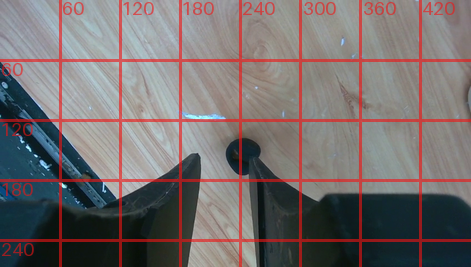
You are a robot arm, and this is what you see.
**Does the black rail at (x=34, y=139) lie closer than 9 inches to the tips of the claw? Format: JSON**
{"answer": true}

